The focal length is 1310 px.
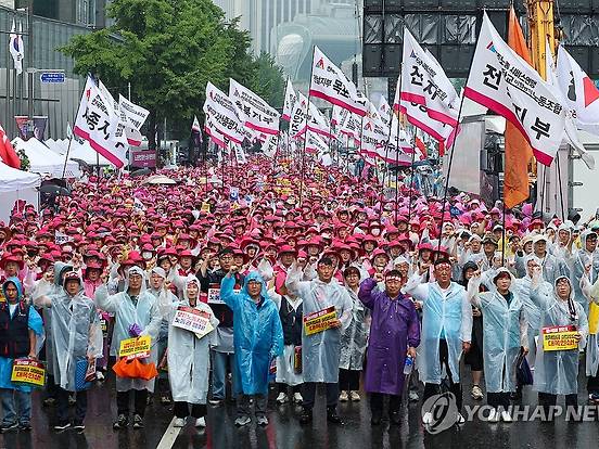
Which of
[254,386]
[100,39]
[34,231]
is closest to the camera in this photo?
[254,386]

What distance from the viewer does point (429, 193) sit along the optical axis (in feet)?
144

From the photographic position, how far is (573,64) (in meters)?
22.8

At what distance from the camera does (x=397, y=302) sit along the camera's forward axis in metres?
11.1

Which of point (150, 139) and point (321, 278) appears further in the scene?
point (150, 139)

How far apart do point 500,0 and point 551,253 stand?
16967 mm

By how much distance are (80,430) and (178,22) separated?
5362 centimetres

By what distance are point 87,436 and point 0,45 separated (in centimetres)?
5619

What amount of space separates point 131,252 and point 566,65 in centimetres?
1201

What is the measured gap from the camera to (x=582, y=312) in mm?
11697

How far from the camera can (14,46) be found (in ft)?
140

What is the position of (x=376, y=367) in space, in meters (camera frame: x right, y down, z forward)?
(0.65, 1.21, 11.08)

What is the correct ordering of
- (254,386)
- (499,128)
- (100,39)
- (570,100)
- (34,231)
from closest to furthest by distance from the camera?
(254,386), (34,231), (570,100), (499,128), (100,39)

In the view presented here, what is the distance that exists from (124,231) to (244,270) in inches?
234

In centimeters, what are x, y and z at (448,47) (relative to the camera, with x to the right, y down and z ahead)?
(366, -435, 3216)

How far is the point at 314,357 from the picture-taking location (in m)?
11.6

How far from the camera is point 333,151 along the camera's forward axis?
3067 inches

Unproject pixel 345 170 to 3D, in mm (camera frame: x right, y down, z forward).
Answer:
(1991, -2319, 56616)

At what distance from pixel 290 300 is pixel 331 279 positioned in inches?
35.8

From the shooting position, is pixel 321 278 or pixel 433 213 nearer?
pixel 321 278

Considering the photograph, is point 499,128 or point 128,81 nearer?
point 499,128

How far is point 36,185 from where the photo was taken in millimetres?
26869

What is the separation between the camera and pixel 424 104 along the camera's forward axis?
20.5 m
